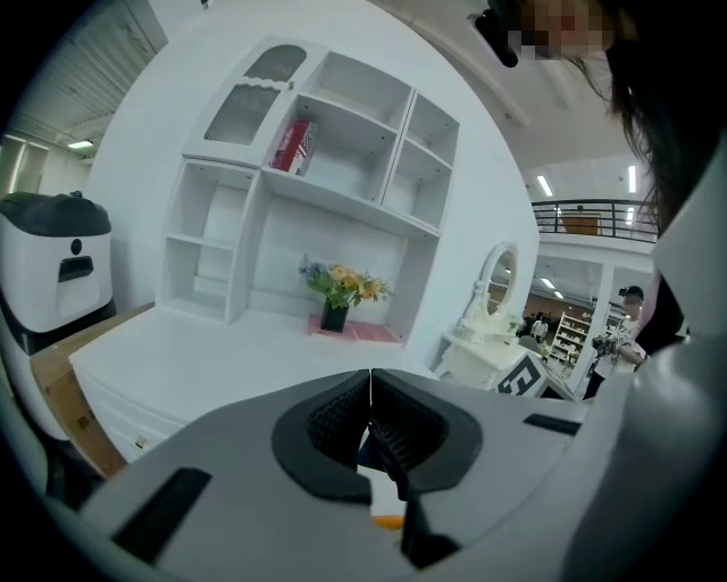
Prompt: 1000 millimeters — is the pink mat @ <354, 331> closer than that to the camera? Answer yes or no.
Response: yes

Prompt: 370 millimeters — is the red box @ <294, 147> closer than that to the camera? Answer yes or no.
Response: no

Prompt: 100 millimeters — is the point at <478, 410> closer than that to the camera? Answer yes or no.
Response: yes

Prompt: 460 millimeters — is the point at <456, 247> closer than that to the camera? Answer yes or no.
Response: no

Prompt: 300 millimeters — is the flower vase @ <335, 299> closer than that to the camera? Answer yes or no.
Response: no

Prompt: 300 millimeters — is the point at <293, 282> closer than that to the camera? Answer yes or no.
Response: no

